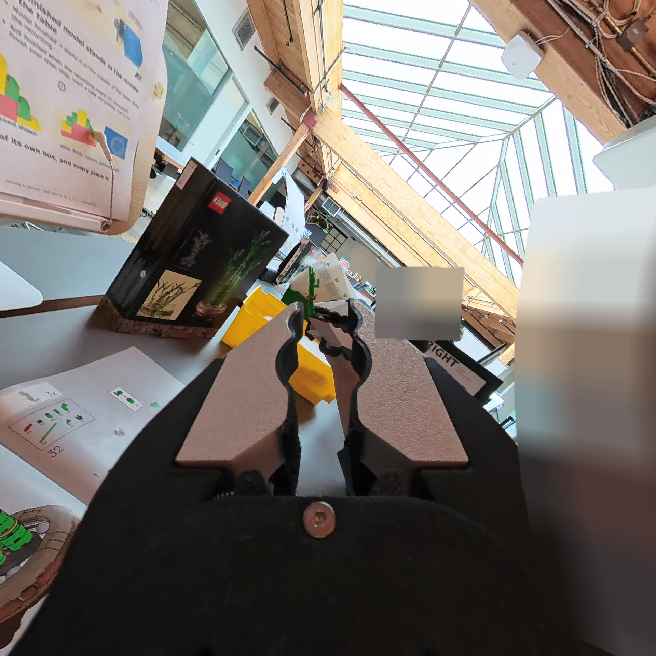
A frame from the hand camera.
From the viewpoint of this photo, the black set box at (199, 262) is 16.3 in away.
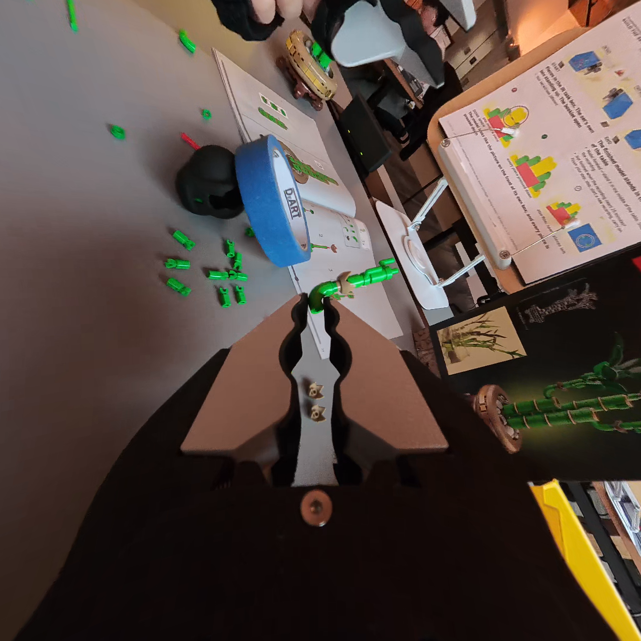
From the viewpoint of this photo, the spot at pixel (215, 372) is 3.4 in away.
